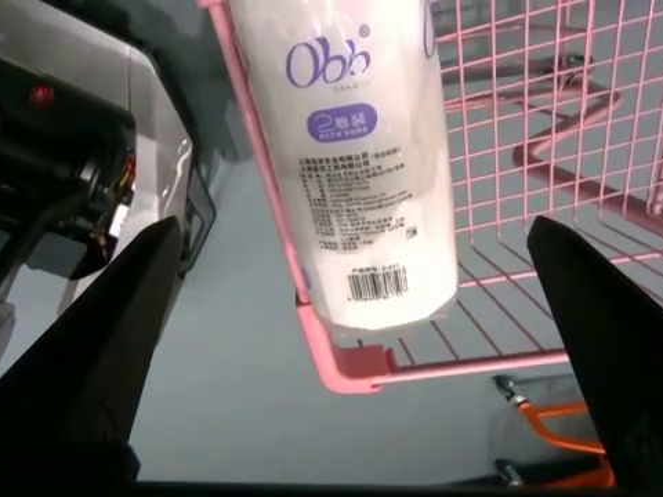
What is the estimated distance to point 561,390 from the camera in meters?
1.515

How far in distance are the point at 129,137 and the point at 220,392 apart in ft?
2.710

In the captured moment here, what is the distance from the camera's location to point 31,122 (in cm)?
66.9

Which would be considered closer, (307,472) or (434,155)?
(434,155)

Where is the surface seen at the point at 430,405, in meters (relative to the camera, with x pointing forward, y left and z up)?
(1.406, -0.298, -0.481)

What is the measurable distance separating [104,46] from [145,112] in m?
0.100

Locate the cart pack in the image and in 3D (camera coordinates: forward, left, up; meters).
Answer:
[352, 152], at (0.177, -0.008, 0.037)

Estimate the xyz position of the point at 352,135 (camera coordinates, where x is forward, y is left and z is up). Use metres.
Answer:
(0.175, -0.008, 0.043)

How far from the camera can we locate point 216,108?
33.43 inches

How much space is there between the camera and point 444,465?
1.598 m

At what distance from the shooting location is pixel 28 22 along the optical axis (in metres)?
0.597

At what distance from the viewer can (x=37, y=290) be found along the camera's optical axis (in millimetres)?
1000

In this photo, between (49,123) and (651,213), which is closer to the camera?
(651,213)

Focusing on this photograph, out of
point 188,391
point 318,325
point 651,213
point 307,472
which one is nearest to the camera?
point 318,325

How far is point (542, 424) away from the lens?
57.60 inches

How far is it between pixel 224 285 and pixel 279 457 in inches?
29.20

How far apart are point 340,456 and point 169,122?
1.241 metres

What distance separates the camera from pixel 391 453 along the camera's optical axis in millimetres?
1526
